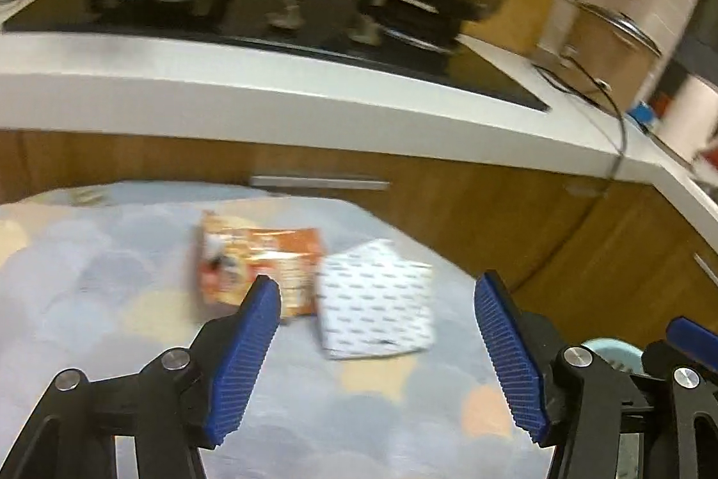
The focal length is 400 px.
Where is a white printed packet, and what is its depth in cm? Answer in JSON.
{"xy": [376, 310], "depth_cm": 25.4}
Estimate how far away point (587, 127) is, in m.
0.630
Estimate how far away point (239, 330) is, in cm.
8.6
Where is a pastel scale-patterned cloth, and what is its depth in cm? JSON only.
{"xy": [59, 335], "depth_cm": 17.0}
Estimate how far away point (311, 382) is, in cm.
22.8
